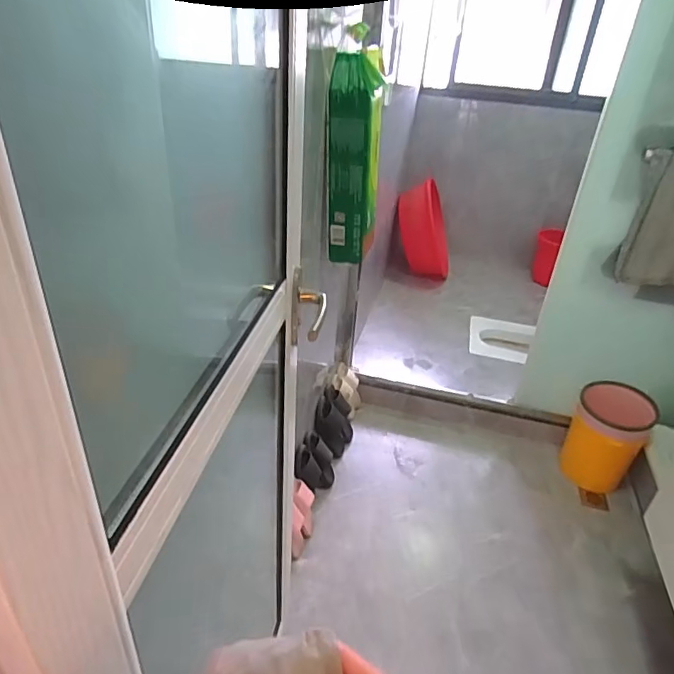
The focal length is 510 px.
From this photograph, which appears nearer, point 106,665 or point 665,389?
point 106,665

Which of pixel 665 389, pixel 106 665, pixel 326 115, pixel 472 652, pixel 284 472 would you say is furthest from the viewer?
pixel 665 389

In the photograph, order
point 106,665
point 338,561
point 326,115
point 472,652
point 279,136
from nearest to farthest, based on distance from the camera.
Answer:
point 106,665 → point 279,136 → point 326,115 → point 472,652 → point 338,561

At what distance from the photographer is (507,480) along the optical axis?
2.054 meters

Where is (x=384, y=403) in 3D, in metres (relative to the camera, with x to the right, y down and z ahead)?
(0.217, 0.305, 2.344)

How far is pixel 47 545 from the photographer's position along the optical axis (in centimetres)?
29.3

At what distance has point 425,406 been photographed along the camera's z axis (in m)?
2.312

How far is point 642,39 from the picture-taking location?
1496 mm

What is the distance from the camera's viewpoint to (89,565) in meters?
0.340

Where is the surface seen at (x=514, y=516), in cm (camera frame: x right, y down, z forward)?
(68.9, 69.7, 197.4)

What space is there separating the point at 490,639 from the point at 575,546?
1.718 ft

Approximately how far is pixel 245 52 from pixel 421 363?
5.902 feet

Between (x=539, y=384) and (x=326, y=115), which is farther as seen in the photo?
(x=539, y=384)

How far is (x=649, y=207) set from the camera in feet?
5.467

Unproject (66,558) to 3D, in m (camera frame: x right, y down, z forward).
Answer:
(-0.166, 0.137, 0.312)

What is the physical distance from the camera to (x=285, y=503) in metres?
1.112

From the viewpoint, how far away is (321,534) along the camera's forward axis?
1727 millimetres

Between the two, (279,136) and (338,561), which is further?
(338,561)

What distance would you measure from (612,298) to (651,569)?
92.5cm

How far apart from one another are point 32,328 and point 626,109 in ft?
6.032

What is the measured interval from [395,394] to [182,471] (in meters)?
1.915

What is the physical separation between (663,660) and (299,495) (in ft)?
3.700

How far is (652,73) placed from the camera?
1.516m
